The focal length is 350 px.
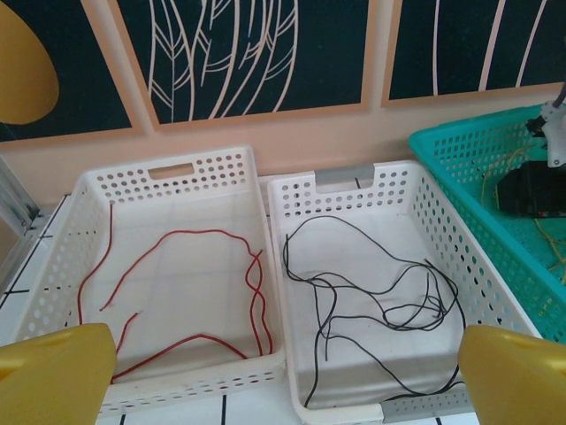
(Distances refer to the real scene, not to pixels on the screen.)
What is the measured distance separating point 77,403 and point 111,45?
0.485 m

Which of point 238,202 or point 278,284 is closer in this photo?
point 278,284

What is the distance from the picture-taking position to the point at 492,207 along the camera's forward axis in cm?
50.4

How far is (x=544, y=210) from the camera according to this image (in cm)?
40.0

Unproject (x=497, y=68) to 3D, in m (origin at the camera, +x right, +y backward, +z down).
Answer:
(0.317, -0.508, -0.214)

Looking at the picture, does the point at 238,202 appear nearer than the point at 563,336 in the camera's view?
No

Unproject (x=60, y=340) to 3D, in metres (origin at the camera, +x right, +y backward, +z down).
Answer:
(-0.051, -0.081, 0.029)

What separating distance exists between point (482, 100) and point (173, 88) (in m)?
0.469

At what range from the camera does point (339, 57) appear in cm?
48.2

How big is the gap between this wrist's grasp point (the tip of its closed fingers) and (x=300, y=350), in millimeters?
299

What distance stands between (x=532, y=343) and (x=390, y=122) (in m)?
0.522

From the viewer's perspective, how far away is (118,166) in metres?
0.513

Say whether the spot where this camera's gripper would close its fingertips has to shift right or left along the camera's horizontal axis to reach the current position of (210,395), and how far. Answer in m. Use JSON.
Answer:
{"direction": "left", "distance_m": 0.072}

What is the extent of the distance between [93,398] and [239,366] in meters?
0.219

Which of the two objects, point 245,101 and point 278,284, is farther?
point 245,101

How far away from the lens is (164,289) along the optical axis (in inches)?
17.45

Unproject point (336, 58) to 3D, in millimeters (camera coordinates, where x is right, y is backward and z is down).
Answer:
(76, -482, -215)

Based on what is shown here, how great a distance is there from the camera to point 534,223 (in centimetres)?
47.4

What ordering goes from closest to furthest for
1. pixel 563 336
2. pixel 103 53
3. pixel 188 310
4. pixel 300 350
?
pixel 563 336, pixel 300 350, pixel 188 310, pixel 103 53

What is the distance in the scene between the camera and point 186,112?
0.520 m

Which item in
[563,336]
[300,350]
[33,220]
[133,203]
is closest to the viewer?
[563,336]

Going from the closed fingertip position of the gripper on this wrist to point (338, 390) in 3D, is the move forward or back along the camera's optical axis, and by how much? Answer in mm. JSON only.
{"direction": "forward", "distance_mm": 247}

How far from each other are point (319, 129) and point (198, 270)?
285 millimetres

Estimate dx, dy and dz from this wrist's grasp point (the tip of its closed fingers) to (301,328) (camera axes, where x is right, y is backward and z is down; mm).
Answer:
(21, -295, 93)

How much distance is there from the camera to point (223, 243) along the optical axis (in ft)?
1.612

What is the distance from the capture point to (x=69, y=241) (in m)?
0.437

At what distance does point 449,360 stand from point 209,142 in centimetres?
43.9
